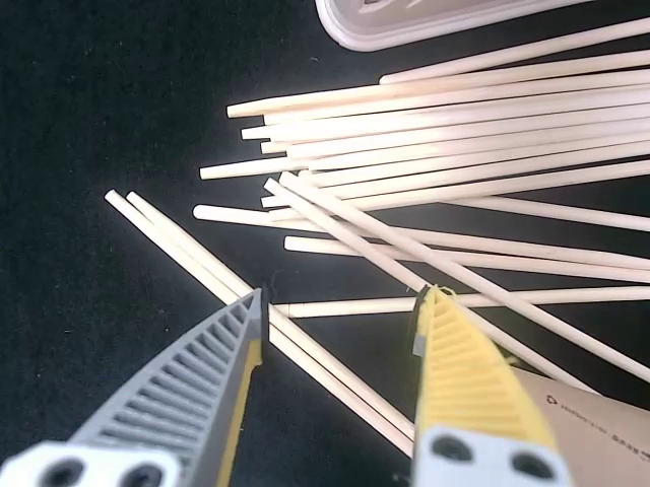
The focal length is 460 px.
Seen from the camera, the chopsticks at [448, 151] lie at a depth of 19.1cm.
The spot at [415, 115] lies at roughly 19.0cm from the camera.
The depth at the spot at [611, 179] is 19.3cm.
